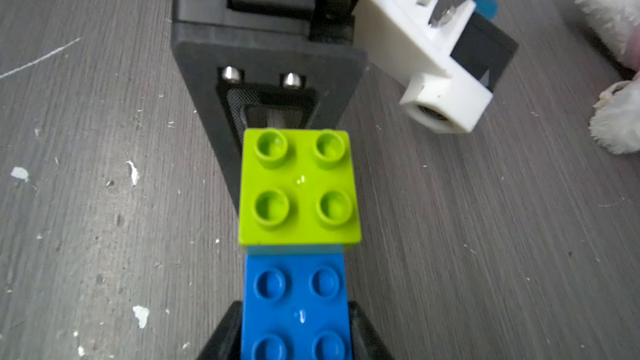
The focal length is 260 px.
Edge to edge, the lime green brick at (298,193) spans 3 cm.
From the viewpoint of this photo, the wide blue brick at (295,352) is 7 cm away.
Looking through the camera, the lime green brick at (298,193) is about 7 cm away.
